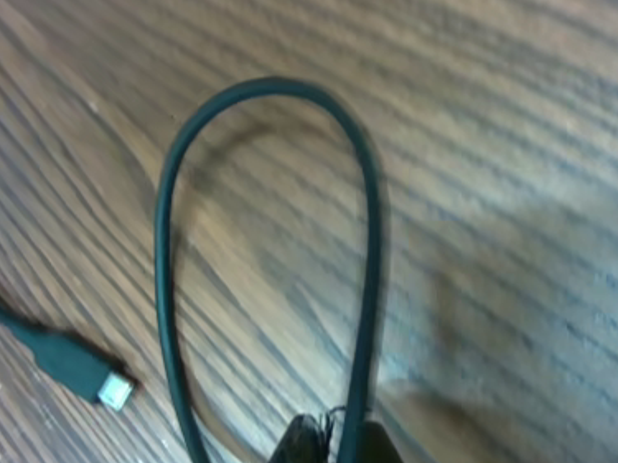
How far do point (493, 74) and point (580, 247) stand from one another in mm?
47

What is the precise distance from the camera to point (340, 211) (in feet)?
0.450

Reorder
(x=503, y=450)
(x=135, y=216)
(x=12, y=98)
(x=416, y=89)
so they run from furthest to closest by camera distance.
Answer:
(x=12, y=98) > (x=135, y=216) > (x=416, y=89) > (x=503, y=450)

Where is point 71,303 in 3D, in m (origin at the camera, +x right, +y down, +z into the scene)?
(-0.068, 0.021, 0.159)

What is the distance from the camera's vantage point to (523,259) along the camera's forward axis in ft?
0.395

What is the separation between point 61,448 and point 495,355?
121 mm

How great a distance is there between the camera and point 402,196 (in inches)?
5.21

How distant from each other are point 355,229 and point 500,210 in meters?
0.036

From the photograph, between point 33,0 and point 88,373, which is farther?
point 33,0

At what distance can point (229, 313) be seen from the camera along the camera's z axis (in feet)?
0.468

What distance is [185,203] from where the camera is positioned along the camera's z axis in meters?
0.152

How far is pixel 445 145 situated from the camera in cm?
13.1

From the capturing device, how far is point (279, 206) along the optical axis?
0.143 meters

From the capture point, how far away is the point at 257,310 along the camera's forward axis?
0.459 feet

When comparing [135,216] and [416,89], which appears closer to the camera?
[416,89]

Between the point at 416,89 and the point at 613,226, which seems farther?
the point at 416,89

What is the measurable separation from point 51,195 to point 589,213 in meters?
0.150

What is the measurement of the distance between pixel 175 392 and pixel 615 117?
129 millimetres

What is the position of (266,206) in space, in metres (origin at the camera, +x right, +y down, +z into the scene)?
(-0.011, -0.006, 0.144)

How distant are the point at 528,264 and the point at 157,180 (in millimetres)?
103

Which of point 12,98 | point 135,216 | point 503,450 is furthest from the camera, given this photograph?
point 12,98

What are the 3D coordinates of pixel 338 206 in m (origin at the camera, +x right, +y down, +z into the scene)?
(0.008, -0.006, 0.137)

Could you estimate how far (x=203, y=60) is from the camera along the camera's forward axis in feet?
0.520
